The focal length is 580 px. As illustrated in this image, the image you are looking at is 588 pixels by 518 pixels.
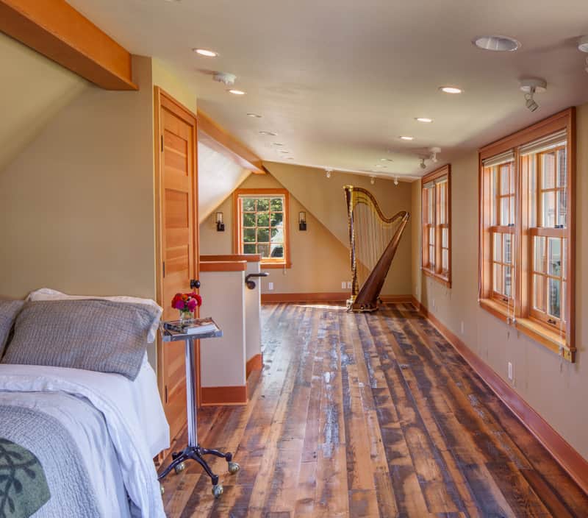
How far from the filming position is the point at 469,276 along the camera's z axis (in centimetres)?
588

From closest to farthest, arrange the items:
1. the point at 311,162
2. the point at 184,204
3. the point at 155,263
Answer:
the point at 155,263 < the point at 184,204 < the point at 311,162

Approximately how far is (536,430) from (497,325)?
4.01 feet

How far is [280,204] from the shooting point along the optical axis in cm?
1047

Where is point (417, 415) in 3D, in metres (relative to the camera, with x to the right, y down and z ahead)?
(0.90, 1.14, 4.23)

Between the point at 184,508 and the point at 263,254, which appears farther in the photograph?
the point at 263,254

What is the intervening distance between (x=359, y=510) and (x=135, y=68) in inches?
105

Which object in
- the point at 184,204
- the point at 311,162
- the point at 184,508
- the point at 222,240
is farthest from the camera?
the point at 222,240

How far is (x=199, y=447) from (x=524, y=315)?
2549 mm

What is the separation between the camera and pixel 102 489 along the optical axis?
219 centimetres

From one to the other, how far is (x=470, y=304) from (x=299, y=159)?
3.49m

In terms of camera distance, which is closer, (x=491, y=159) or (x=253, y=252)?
(x=491, y=159)

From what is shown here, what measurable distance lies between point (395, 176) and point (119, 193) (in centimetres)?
626

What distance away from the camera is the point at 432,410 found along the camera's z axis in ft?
14.2

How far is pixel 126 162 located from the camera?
3.38m

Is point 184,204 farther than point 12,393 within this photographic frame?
Yes

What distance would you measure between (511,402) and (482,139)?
6.92 feet

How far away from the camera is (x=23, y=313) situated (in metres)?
2.89

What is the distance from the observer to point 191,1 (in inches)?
87.8

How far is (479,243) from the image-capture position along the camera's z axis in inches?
213

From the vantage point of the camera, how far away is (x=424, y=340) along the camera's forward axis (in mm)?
6883

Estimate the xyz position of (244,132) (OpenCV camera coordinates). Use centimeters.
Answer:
(-52, -133, 611)

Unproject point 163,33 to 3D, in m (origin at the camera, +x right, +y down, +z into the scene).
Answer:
(-0.63, -1.08, 2.79)
